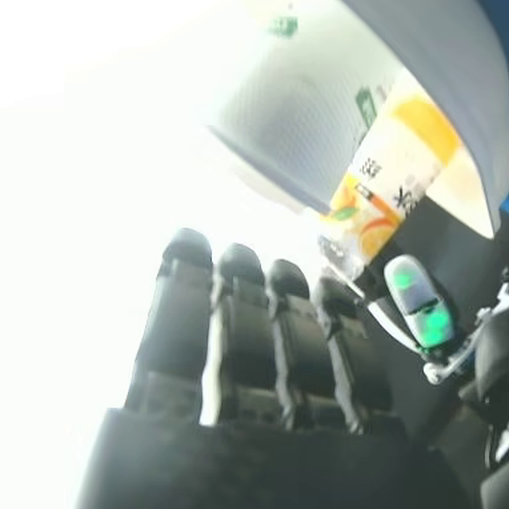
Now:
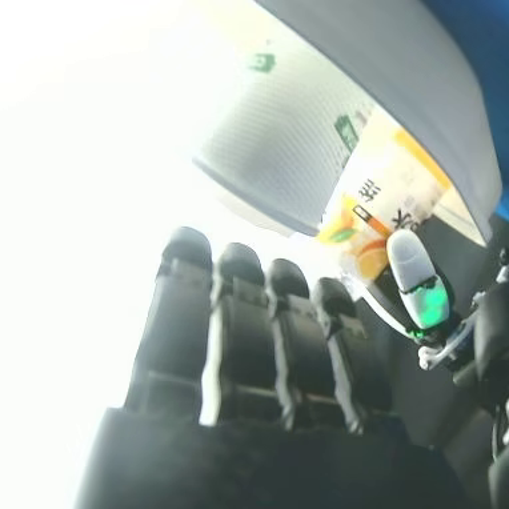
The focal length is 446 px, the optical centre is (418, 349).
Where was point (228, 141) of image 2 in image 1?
[244, 107]
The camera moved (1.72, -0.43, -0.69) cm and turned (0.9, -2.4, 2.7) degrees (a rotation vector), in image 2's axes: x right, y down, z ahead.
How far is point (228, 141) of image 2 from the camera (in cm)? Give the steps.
In image 1: (244, 107)
Lens distortion: small
With the camera's turn undone = (244, 107) rotated by (-0.9, 2.4, -2.7) degrees = (256, 127)
Parallax in x = 256 - 228 = 28 px
Pixels from centre = 256 - 418 = -162 px
Depth = (focal length * move right - pixels from centre * move ahead) / parallax = (446 * 1.72 - (-162) * (-0.69)) / 28 = (767.12 - 111.78) / 28 = 655.34 / 28 = 23.4 cm
